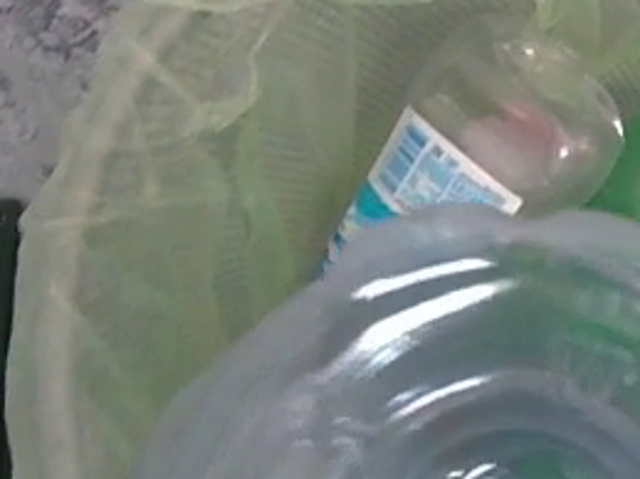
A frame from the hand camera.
Given point [58, 50] and point [277, 216], return the one farther from the camera. point [58, 50]
Which is at a greater distance from the camera, point [589, 119] or point [107, 156]? point [589, 119]
is point [614, 72] nearer to camera compared to point [238, 203] Nope
Kindly provide the distance between point [107, 156] and point [423, 164]. I need it in inches. No need to be exact. Number only. 4
